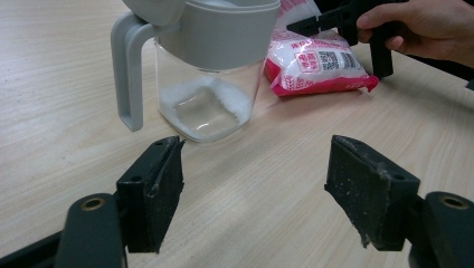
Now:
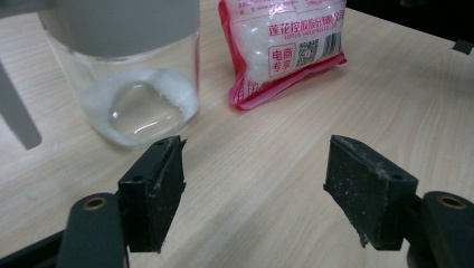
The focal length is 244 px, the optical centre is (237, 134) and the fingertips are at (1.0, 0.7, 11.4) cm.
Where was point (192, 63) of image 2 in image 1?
[255, 80]
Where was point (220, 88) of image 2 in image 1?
[268, 100]
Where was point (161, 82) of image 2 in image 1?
[221, 91]
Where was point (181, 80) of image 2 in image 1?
[239, 92]
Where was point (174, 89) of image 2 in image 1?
[231, 98]
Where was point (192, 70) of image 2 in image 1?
[254, 86]
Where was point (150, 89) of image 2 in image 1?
[211, 96]
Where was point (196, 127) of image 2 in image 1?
[248, 131]
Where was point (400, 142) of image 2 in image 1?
[417, 161]
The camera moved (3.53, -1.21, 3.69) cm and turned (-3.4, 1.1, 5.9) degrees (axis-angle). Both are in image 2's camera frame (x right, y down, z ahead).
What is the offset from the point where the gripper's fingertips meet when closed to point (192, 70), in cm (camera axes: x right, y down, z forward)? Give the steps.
In image 1: (254, 86)
Lens distortion: small
With the camera's turn undone = (254, 86) rotated by (3.4, -1.1, -5.9) degrees = (244, 70)
Parallax in x = 244 - 192 = 52 px
Pixels from centre = 244 - 237 = 7 px
Depth = (focal length * move right - pixels from centre * move ahead) / parallax = (244 * 3.53 - 7 * 3.69) / 52 = (861.32 - 25.83) / 52 = 835.49 / 52 = 16.1 cm
Right of the camera = (x - centre x) * depth / focal length = (192 - 237) * 16.1 / 244 = -3.0 cm
Down from the camera = (y - centre y) * depth / focal length = (70 - 134) * 16.1 / 244 = -4.2 cm
Offset = (right, down, depth) - fingertips = (-3.0, -4.2, 16.1) - (1.0, 0.7, 11.4) = (-4.0, -4.9, 4.7) cm
Between the fingers? no
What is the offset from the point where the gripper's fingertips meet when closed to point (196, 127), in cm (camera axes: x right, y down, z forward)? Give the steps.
In image 1: (248, 131)
Lens distortion: small
With the camera's turn undone = (248, 131) rotated by (3.4, -1.1, -5.9) degrees = (242, 116)
Parallax in x = 242 - 196 = 46 px
Pixels from centre = 242 - 237 = 5 px
Depth = (focal length * move right - pixels from centre * move ahead) / parallax = (244 * 3.53 - 5 * 3.69) / 46 = (861.32 - 18.45) / 46 = 842.87 / 46 = 18.3 cm
Right of the camera = (x - centre x) * depth / focal length = (196 - 237) * 18.3 / 244 = -3.1 cm
Down from the camera = (y - centre y) * depth / focal length = (127 - 134) * 18.3 / 244 = -0.5 cm
Offset = (right, down, depth) - fingertips = (-3.1, -0.5, 18.3) - (1.0, 0.7, 11.4) = (-4.1, -1.2, 6.9) cm
Between the fingers? no
